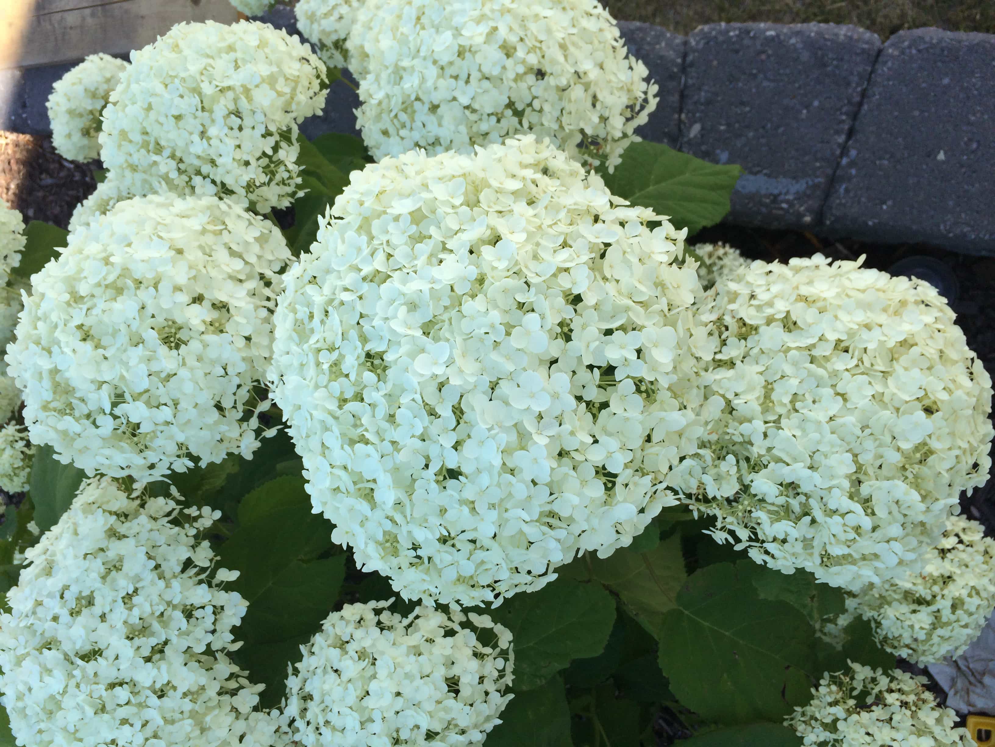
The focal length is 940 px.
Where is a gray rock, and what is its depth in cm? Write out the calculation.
Pixel: (774, 110)
Opposite edges: (760, 224), (788, 25)
Apparent size = sqrt((788 - 760)^2 + (224 - 25)^2) = 201 px
Real size: about 20.9 cm
Distance = focal length * real size / apparent size = 940 * 20.9 / 201 = 97.7 cm
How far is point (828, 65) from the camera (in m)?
0.945
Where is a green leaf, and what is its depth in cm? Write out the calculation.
Pixel: (279, 578)
Opposite edges: (274, 703), (286, 476)
Apparent size = sqrt((286 - 274)^2 + (703 - 476)^2) = 227 px
Real size: about 15.9 cm
Distance = focal length * real size / apparent size = 940 * 15.9 / 227 = 65.8 cm
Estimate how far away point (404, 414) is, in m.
0.470
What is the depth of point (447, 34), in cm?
57.9
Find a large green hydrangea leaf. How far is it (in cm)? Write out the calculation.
Pixel: (735, 648)
Opposite edges: (678, 595), (801, 704)
Apparent size = sqrt((801 - 678)^2 + (704 - 595)^2) = 164 px
Real size: about 11.1 cm
Distance = focal length * real size / apparent size = 940 * 11.1 / 164 = 63.6 cm
